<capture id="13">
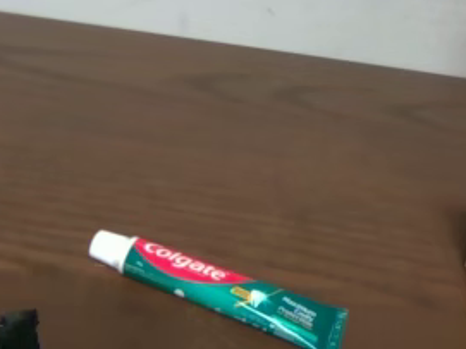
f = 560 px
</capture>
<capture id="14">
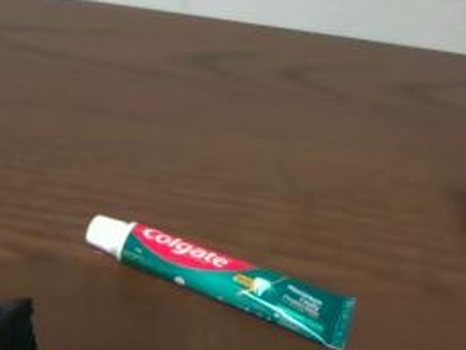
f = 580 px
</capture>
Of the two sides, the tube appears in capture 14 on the right.
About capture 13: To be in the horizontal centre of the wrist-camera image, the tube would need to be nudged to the left.
